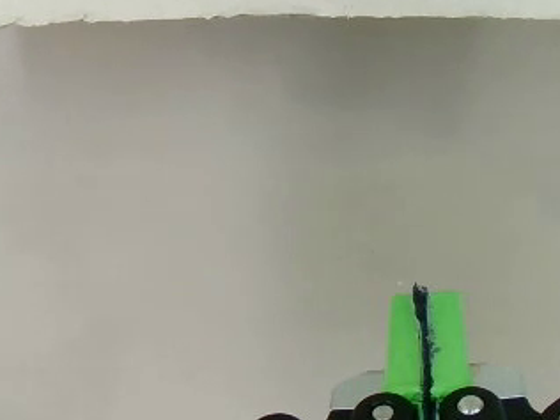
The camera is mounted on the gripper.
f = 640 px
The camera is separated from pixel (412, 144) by 35 cm.
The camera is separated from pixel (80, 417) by 46 cm.
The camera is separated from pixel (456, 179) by 35 cm.
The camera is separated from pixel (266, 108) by 35 cm.
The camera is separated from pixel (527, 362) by 40 cm.
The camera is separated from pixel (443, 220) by 36 cm.
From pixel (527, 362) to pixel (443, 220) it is 12 cm.
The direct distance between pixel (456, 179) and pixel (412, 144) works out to 3 cm.
